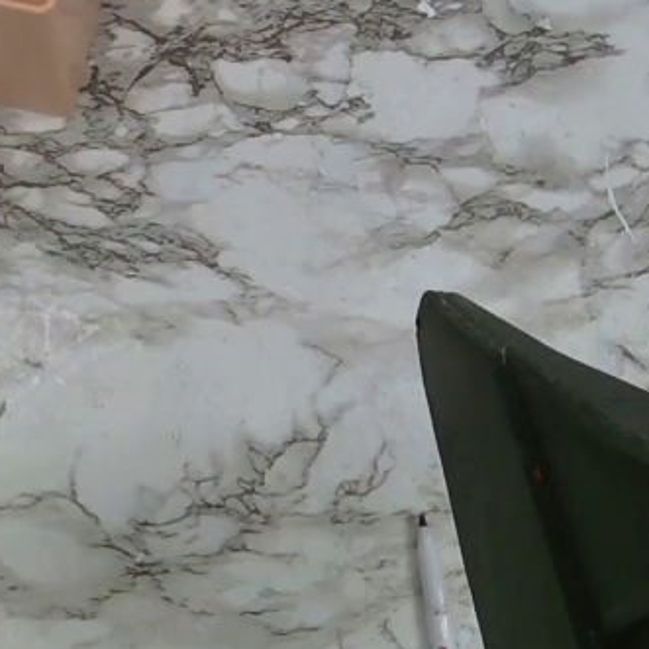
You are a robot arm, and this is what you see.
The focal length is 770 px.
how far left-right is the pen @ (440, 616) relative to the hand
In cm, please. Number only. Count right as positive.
+8.2
